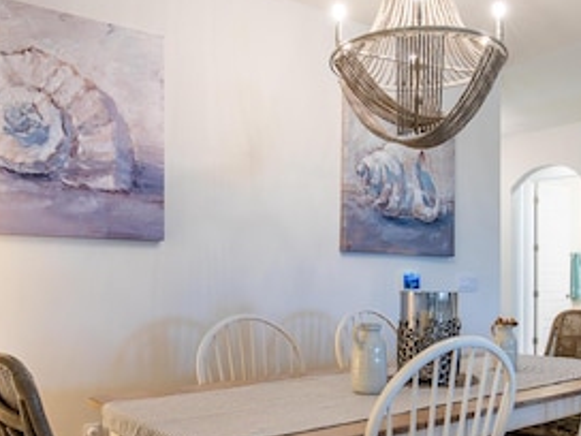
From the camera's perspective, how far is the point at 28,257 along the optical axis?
8.80 feet

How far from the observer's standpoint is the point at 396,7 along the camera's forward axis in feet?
7.27

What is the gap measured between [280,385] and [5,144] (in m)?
1.44

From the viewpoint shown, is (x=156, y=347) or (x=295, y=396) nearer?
(x=295, y=396)

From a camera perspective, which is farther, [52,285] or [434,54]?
[52,285]

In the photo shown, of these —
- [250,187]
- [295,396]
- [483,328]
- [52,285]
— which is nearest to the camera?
[295,396]

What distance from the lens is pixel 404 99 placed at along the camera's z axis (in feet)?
7.19

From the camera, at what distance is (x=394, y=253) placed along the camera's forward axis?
379cm

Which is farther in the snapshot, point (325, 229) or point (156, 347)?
point (325, 229)

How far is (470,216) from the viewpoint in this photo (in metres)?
4.22

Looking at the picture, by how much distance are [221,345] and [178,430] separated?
1411 mm

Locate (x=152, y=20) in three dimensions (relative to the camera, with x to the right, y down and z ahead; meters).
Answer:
(-0.61, -0.88, 3.10)

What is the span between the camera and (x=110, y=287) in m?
2.85

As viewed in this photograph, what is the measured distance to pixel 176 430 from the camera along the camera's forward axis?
5.38ft

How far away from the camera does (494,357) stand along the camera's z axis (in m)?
1.65

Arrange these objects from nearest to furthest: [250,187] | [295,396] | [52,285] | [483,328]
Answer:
[295,396], [52,285], [250,187], [483,328]

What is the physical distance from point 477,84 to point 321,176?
149cm

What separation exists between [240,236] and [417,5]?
4.85 feet

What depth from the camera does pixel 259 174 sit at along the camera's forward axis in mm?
3330

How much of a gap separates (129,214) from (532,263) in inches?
207

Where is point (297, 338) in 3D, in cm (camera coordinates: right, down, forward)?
(5, 65, 335)

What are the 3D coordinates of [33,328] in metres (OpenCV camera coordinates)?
(-1.03, 0.45, 2.66)

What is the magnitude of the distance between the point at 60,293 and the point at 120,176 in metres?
0.56
